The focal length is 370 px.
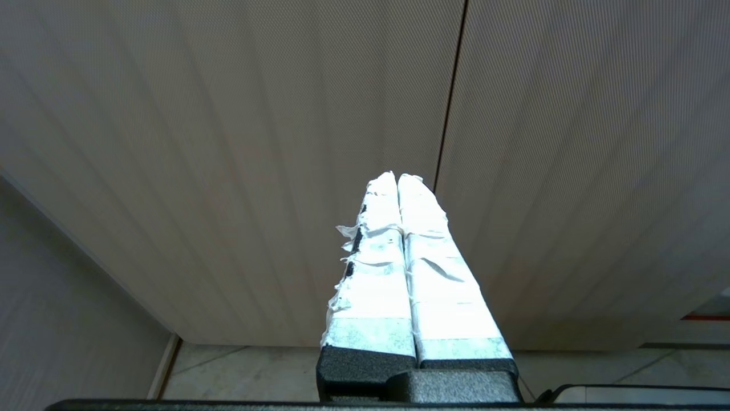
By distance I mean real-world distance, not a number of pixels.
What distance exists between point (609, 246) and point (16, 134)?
613 millimetres

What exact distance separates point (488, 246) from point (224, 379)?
1.890 feet

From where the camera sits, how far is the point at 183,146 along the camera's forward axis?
0.329 metres

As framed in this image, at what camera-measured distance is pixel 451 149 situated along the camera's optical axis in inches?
12.69

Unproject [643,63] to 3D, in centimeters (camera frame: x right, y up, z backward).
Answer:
(19.6, 10.5, -26.0)

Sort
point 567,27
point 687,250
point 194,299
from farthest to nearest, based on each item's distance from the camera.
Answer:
point 194,299
point 687,250
point 567,27

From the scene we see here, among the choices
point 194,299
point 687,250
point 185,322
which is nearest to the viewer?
point 687,250

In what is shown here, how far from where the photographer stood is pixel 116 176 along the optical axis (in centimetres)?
36.1

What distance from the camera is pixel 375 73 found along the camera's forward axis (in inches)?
10.60

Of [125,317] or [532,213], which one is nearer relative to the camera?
[532,213]

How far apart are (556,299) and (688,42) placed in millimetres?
380

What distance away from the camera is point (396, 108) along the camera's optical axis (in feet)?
0.958

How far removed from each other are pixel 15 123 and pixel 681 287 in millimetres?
772

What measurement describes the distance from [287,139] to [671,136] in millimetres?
324

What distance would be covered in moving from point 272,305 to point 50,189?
1.033 ft

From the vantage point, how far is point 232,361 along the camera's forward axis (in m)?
0.734

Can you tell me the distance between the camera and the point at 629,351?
0.725 m

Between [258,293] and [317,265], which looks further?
[258,293]

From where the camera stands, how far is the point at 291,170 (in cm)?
34.7

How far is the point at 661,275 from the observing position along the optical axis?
0.476 meters

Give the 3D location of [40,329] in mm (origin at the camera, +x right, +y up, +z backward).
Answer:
(-408, -147, -459)

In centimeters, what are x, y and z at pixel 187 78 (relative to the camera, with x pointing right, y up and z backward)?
(-13.5, 10.0, -27.8)

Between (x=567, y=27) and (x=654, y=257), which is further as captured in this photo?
(x=654, y=257)
